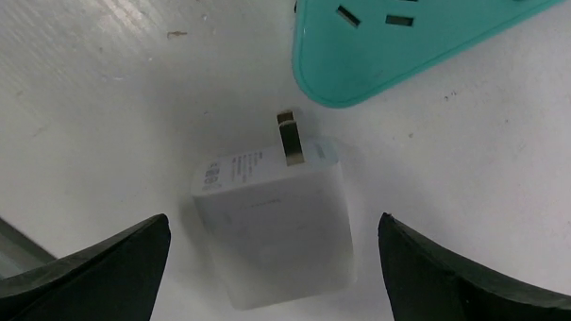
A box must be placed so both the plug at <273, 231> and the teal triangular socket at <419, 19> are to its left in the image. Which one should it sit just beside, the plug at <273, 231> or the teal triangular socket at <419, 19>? the teal triangular socket
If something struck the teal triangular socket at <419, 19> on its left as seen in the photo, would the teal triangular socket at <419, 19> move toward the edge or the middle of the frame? the edge
